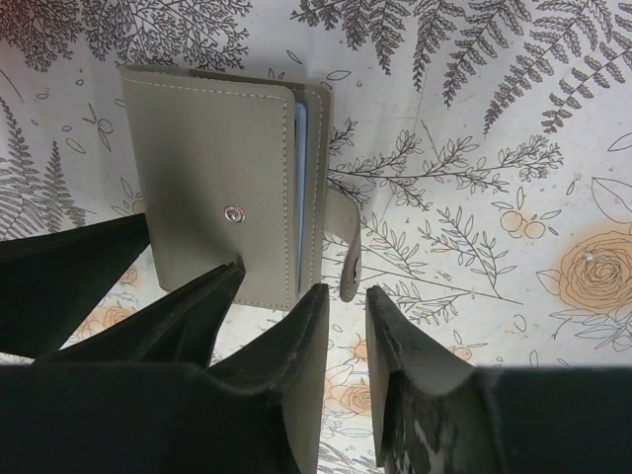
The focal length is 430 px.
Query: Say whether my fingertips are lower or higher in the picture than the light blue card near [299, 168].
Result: lower
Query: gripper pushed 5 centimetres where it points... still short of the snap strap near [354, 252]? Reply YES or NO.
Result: NO
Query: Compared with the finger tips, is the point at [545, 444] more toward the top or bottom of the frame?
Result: bottom
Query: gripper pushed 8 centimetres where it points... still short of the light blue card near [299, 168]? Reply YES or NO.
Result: NO
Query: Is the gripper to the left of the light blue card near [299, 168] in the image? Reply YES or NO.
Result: NO
